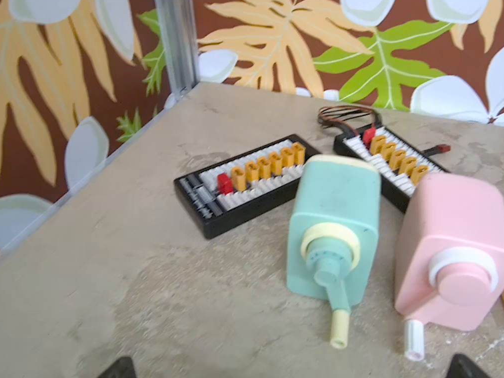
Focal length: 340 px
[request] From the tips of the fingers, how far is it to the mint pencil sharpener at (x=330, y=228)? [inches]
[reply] Approx. 4.0 inches.
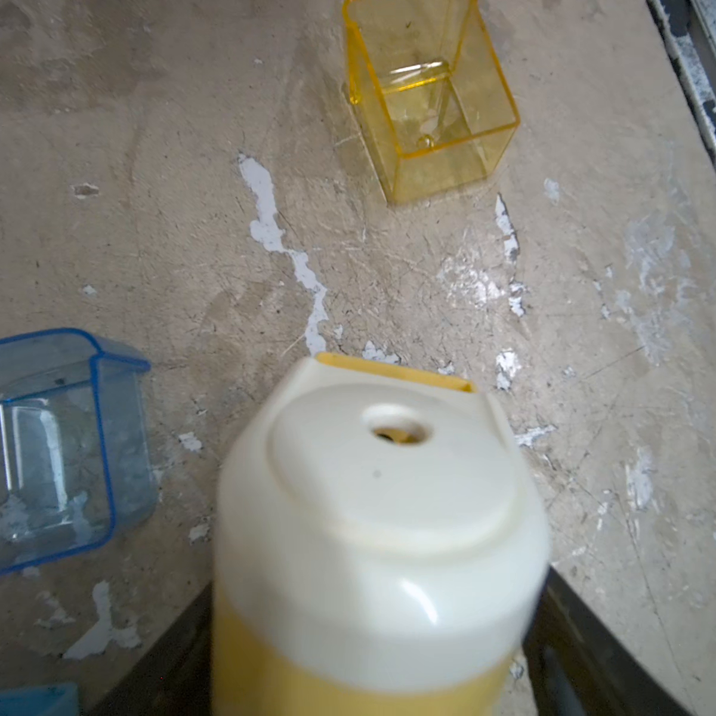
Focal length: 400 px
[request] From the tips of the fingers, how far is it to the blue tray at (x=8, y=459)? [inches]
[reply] Approx. 5.3 inches.
